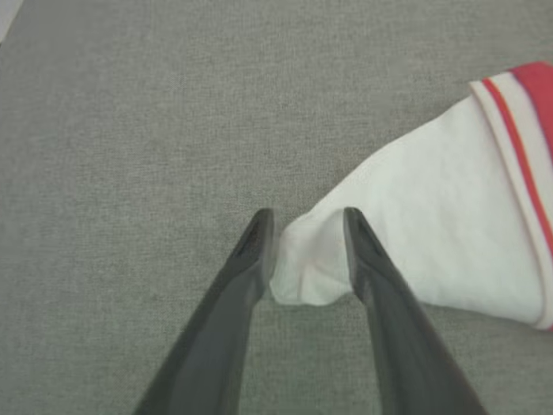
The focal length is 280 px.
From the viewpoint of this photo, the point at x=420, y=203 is 11.3 cm away.
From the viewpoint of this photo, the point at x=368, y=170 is 11.7 cm away.
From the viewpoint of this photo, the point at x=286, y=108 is 14.8 cm away.
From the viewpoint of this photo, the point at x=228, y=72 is 15.9 cm away.
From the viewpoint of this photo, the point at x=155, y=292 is 13.9 cm away.
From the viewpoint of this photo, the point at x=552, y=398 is 10.6 cm away.
